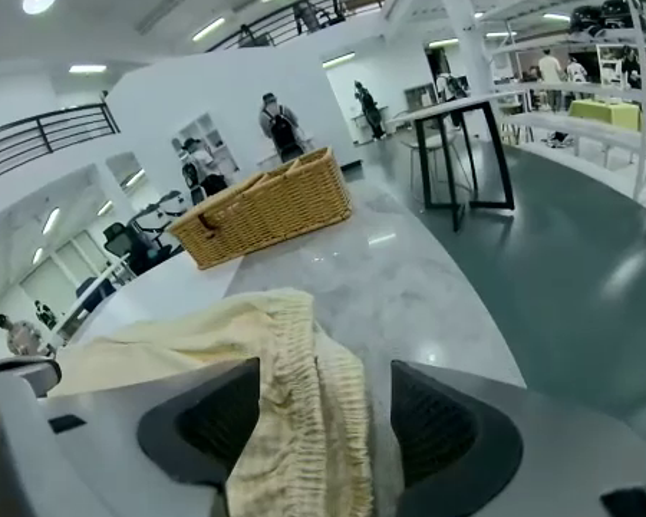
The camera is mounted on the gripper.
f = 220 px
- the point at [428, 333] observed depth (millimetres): 130
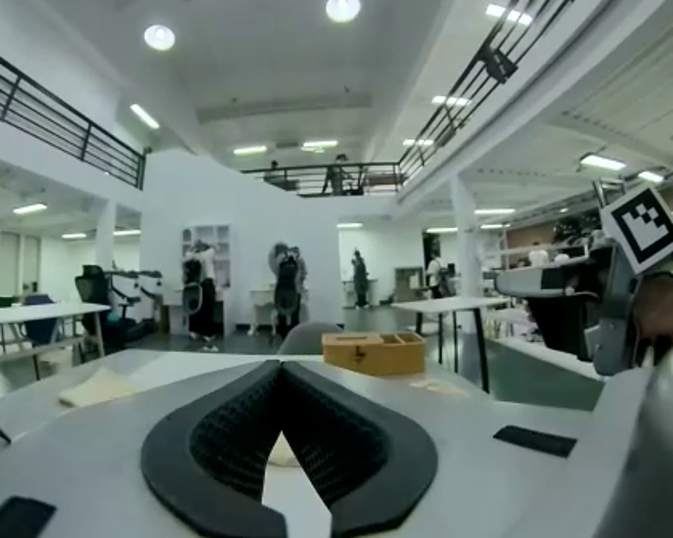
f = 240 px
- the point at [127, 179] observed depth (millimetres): 3600
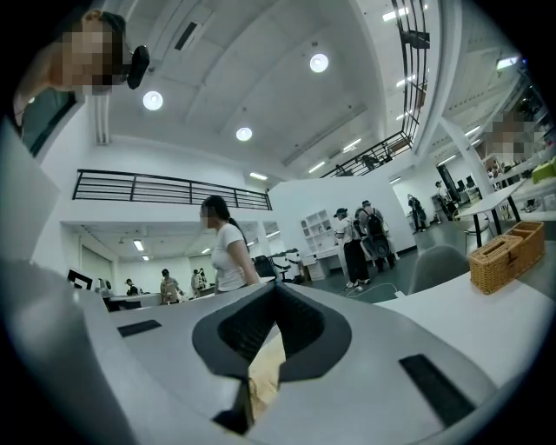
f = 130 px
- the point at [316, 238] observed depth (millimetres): 3915
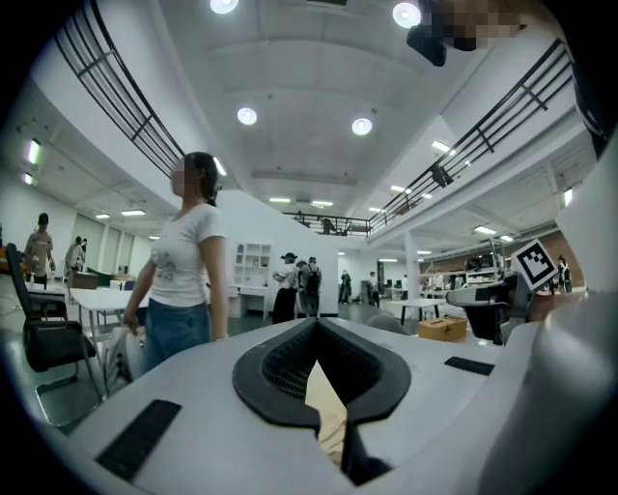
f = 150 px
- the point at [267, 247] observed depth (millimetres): 3866
